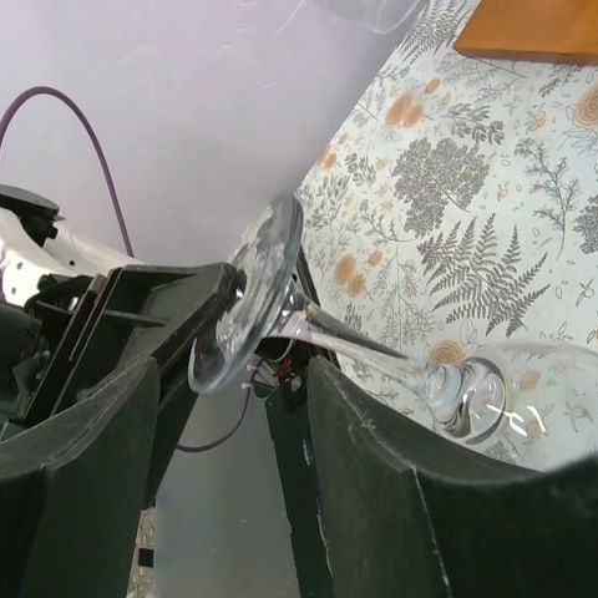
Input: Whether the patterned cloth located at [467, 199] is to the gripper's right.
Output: Yes.
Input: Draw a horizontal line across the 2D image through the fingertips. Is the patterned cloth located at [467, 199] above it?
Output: Yes.
